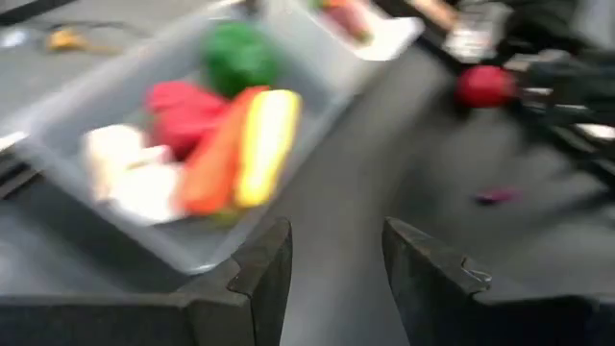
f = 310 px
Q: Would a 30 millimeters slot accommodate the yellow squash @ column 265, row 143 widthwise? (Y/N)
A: N
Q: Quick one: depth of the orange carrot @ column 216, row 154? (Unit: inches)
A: I'd say 10.7 inches.
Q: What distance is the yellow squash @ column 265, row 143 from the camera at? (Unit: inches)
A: I'd estimate 11.4 inches.
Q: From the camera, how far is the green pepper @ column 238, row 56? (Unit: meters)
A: 0.323 meters from the camera.
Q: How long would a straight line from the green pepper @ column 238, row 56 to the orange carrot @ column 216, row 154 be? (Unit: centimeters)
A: Close to 11.8 centimeters.
